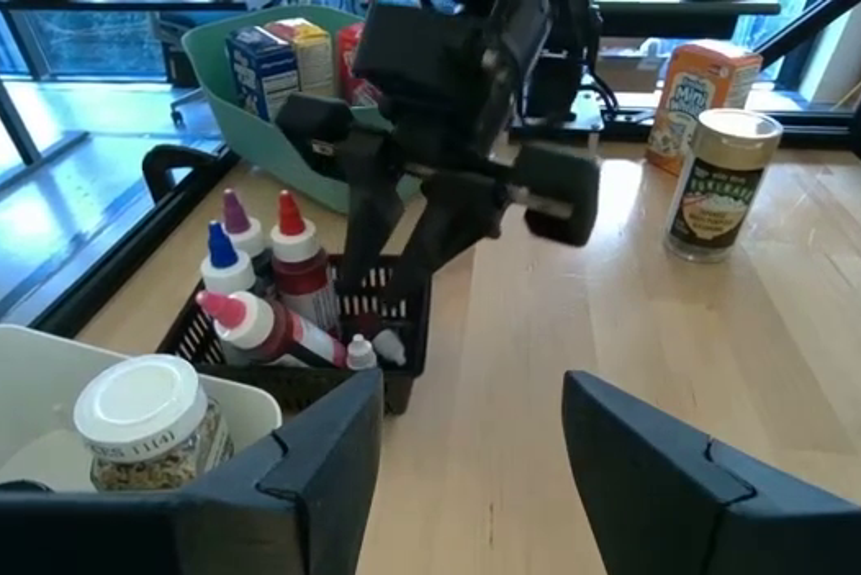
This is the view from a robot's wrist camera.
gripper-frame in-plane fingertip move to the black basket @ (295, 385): Left by 84 millimetres and down by 95 millimetres
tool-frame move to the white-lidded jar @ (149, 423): Left by 108 millimetres, down by 50 millimetres and forward by 65 millimetres
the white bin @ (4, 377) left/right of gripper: Left
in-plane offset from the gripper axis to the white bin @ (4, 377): Left by 242 millimetres and down by 84 millimetres
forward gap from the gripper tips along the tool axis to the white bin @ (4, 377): 160 millimetres
